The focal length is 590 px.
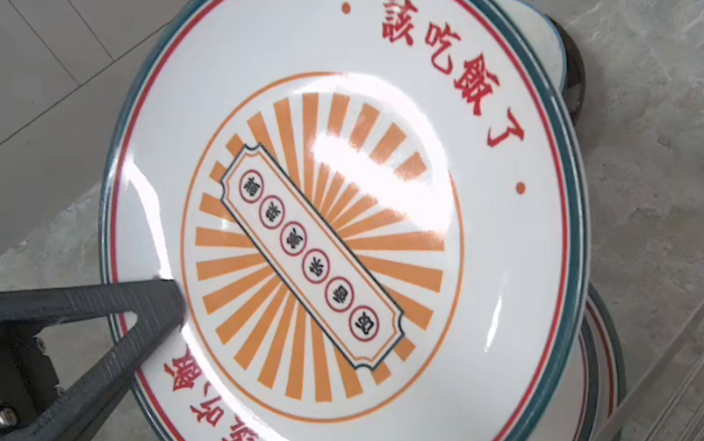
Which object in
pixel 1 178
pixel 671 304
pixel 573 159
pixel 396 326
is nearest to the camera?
pixel 573 159

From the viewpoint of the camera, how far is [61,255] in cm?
52.6

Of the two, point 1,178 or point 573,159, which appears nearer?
point 573,159

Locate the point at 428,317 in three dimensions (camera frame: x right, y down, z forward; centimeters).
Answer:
(2.6, 3.0, 18.7)

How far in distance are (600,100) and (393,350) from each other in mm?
322

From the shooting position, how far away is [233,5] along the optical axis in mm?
216

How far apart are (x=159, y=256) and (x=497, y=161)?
13.5cm

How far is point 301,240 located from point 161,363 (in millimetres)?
70

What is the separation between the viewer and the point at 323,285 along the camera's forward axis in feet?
0.682

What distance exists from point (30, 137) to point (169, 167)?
41.3 cm

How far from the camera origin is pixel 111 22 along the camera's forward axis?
22.85 inches

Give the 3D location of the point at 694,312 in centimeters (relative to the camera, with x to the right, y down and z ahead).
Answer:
(19.7, 5.0, 31.2)

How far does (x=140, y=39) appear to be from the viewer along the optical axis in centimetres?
60.1

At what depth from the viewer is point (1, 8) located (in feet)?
1.738

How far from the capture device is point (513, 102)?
16.6 cm

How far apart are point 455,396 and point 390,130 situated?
0.082m

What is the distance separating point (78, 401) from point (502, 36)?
18.1 cm

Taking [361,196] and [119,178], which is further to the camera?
[119,178]

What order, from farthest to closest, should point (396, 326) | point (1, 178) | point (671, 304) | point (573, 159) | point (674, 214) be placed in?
point (1, 178), point (674, 214), point (671, 304), point (396, 326), point (573, 159)

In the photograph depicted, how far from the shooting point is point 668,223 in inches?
13.95

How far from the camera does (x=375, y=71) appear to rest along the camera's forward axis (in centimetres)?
19.7

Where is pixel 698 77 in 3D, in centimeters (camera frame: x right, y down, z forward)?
(26.0, -9.9, 41.4)

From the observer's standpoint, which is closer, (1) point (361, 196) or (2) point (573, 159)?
(2) point (573, 159)
